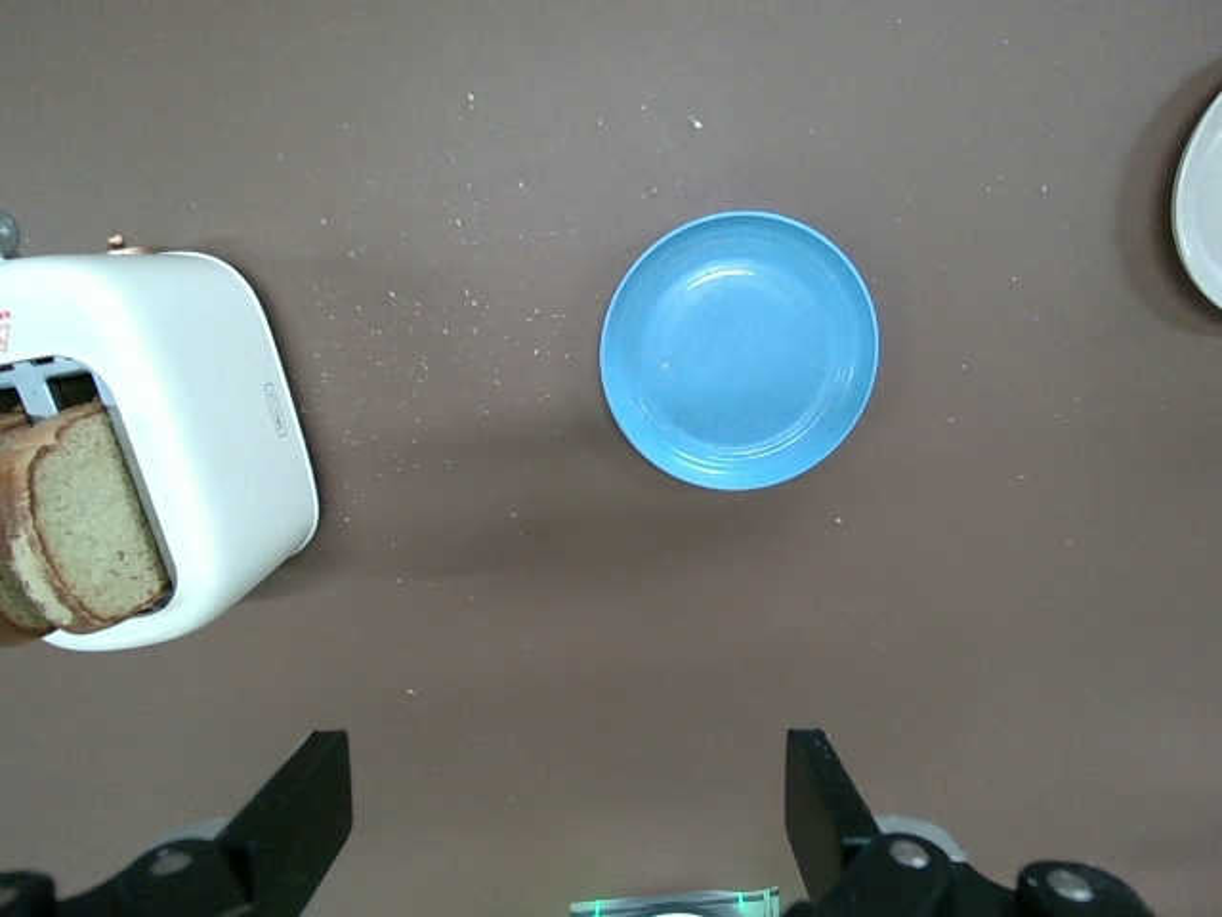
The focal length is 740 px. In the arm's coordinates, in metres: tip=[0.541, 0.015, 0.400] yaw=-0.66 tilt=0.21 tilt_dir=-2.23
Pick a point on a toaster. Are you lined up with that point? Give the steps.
Toaster: pixel (159, 335)
Where the gripper would land: (602, 392)
Gap right in the image ≈ -0.236 m
Gap up in the image ≈ 0.065 m
Image right, in the arm's axes = (cos(yaw), sin(yaw)) = (cos(-0.66), sin(-0.66)) = (0.790, -0.613)
Image up, in the arm's axes = (-sin(yaw), cos(yaw)) = (0.613, 0.790)
Move = gap right · image right + gap up · image up = -0.236 · (0.790, -0.613) + 0.065 · (0.613, 0.790) = (-0.147, 0.196) m
New position = tip + move = (0.541, 0.015) + (-0.147, 0.196) = (0.394, 0.211) m
Length of the move = √((-0.147)² + 0.196²) = 0.245 m
Lined up (within 0.02 m)? 0.245 ≥ 0.02, so no
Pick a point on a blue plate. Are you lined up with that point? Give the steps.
Blue plate: pixel (739, 329)
Where the gripper would land: (602, 392)
Gap right in the image ≈ 0.101 m
Gap up in the image ≈ 0.044 m
Image right, in the arm's axes = (cos(yaw), sin(yaw)) = (cos(-0.66), sin(-0.66)) = (0.790, -0.613)
Image up, in the arm's axes = (-sin(yaw), cos(yaw)) = (0.613, 0.790)
Move = gap right · image right + gap up · image up = 0.101 · (0.790, -0.613) + 0.044 · (0.613, 0.790) = (0.107, -0.027) m
New position = tip + move = (0.541, 0.015) + (0.107, -0.027) = (0.648, -0.012) m
Length of the move = √(0.107² + (-0.027)²) = 0.110 m
Lined up (within 0.02 m)? 0.110 ≥ 0.02, so no
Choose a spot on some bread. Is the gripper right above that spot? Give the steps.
Bread: pixel (79, 545)
Where the gripper would land: (602, 392)
Gap right in the image ≈ -0.254 m
Gap up in the image ≈ -0.029 m
Image right, in the arm's axes = (cos(yaw), sin(yaw)) = (cos(-0.66), sin(-0.66)) = (0.790, -0.613)
Image up, in the arm's axes = (-sin(yaw), cos(yaw)) = (0.613, 0.790)
Move = gap right · image right + gap up · image up = -0.254 · (0.790, -0.613) + (-0.029) · (0.613, 0.790) = (-0.218, 0.133) m
New position = tip + move = (0.541, 0.015) + (-0.218, 0.133) = (0.323, 0.148) m
Length of the move = √((-0.218)² + 0.133²) = 0.255 m
Lined up (within 0.02 m)? 0.255 ≥ 0.02, so no
